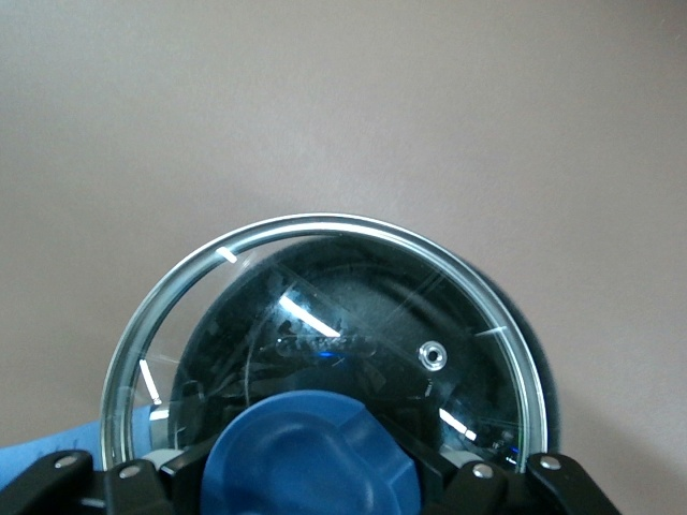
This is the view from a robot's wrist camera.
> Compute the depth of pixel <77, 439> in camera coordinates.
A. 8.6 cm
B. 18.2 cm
B. 18.2 cm
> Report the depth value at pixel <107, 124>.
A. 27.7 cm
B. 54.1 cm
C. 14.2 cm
A. 27.7 cm
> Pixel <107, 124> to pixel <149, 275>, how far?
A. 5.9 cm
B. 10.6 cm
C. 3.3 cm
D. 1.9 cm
B. 10.6 cm
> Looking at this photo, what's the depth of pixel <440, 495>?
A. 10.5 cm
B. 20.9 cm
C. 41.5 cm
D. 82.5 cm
A. 10.5 cm
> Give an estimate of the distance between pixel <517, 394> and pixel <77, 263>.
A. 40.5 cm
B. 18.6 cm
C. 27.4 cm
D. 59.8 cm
C. 27.4 cm
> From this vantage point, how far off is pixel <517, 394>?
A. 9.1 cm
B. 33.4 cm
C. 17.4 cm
C. 17.4 cm
